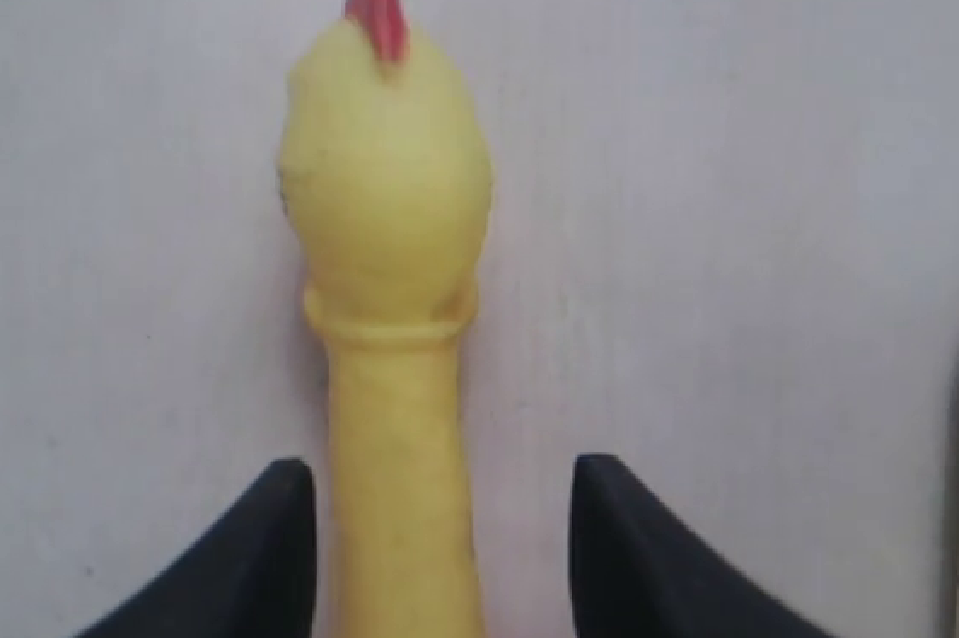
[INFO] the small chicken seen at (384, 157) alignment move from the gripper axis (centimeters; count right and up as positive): -0.9, 4.5
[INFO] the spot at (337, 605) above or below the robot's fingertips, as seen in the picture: below
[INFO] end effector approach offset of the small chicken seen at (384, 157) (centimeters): 3.1
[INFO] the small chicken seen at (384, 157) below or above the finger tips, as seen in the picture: above
